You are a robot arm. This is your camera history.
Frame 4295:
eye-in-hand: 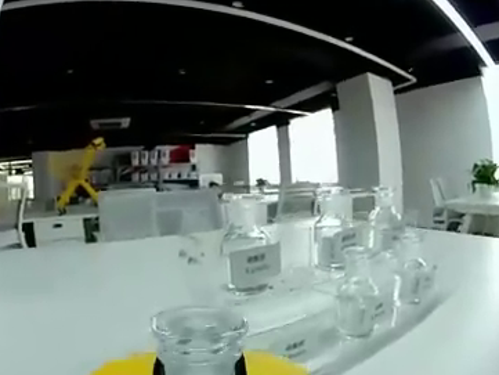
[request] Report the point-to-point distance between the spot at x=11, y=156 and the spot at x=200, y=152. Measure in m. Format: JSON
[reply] {"value_m": 3.56}
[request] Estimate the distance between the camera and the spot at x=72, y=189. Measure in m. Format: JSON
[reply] {"value_m": 2.06}
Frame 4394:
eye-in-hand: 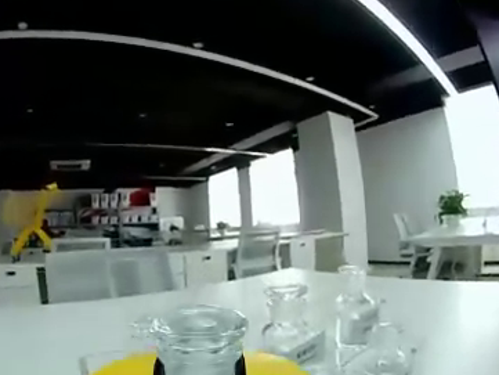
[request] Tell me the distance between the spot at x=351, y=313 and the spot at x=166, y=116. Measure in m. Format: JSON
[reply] {"value_m": 4.38}
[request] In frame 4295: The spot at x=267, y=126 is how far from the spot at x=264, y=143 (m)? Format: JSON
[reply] {"value_m": 0.33}
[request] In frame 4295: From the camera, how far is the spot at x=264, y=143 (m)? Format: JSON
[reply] {"value_m": 5.38}
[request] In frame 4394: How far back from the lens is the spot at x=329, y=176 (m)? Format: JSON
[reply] {"value_m": 4.40}
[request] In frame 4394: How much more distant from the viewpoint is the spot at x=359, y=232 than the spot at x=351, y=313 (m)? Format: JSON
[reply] {"value_m": 4.13}
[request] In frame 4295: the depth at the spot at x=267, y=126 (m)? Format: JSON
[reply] {"value_m": 5.43}
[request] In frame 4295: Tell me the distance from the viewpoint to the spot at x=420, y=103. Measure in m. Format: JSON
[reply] {"value_m": 4.49}
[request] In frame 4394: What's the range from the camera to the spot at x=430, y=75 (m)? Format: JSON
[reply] {"value_m": 3.41}
